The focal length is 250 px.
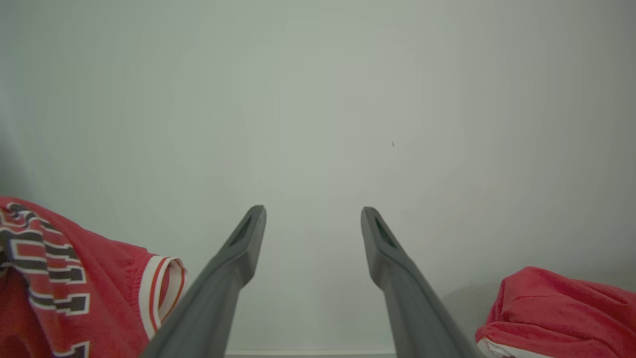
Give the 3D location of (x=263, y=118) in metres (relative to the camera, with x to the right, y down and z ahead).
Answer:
(-0.118, -0.178, 0.533)

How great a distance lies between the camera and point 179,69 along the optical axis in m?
0.532

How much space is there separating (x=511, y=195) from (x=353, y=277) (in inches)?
15.22

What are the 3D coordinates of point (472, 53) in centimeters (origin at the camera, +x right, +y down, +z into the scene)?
(29.1, -27.1, 43.7)

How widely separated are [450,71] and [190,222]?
2.231 feet

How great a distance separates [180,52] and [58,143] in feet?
1.497

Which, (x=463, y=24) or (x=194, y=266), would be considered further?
(x=194, y=266)

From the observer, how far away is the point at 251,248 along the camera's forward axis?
0.290 ft

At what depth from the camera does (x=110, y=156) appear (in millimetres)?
617

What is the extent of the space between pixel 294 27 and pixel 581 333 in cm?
61.1

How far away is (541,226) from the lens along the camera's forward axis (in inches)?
19.46

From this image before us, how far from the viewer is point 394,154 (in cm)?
50.8

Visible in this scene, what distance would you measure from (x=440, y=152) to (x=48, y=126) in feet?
3.273

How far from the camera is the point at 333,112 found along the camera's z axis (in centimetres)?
50.7

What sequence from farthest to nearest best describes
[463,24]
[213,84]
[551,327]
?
1. [213,84]
2. [463,24]
3. [551,327]

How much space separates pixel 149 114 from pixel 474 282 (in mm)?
865

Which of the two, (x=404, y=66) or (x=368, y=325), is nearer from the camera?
(x=404, y=66)

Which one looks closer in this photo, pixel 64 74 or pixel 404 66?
pixel 404 66

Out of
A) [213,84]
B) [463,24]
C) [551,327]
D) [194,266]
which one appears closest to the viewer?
[551,327]

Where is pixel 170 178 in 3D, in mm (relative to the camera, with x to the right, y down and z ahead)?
(-368, -52, 605)

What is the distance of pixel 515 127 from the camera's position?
1.495 feet

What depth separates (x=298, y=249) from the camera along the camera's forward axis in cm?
60.0

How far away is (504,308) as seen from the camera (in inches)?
10.80
